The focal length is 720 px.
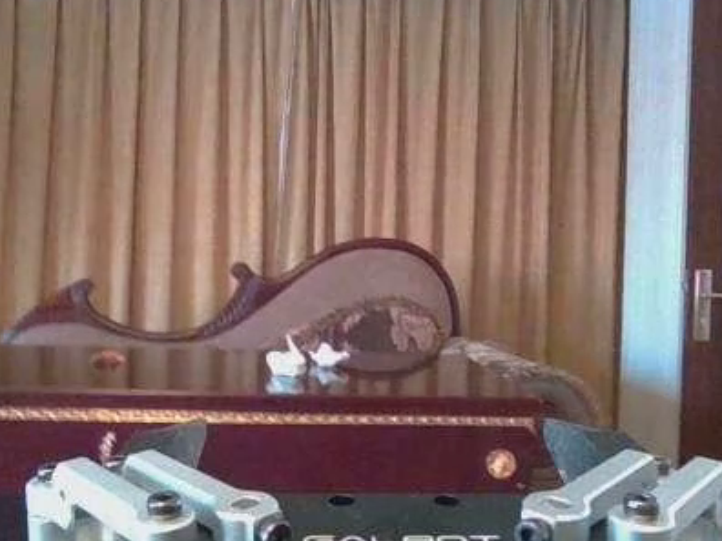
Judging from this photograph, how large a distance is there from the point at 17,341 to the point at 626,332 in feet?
7.49

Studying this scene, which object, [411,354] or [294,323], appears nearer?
[411,354]

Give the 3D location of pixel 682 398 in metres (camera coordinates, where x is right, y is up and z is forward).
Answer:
(1.069, -0.424, 2.389)

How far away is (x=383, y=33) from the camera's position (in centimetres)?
319.7

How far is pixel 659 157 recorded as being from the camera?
264.7 centimetres

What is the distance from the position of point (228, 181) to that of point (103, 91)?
2.153ft

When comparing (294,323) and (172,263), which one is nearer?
(294,323)

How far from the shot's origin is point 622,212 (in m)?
3.29

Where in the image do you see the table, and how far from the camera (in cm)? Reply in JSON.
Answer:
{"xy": [132, 416], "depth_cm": 98.6}

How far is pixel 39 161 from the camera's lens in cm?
299.2

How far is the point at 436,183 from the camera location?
10.609ft

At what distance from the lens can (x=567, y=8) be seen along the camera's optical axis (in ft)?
10.81

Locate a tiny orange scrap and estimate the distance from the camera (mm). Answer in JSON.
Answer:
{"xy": [110, 357], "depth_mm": 1182}

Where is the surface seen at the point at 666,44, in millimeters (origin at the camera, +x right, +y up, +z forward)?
(1112, 826, 2612)

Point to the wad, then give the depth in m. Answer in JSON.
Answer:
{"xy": [287, 365], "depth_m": 1.132}

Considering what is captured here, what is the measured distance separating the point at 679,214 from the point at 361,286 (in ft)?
3.68

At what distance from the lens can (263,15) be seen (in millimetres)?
3101

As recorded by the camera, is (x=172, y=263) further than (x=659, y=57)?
Yes

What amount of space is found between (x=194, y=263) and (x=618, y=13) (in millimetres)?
2258

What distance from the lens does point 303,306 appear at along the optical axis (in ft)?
8.39
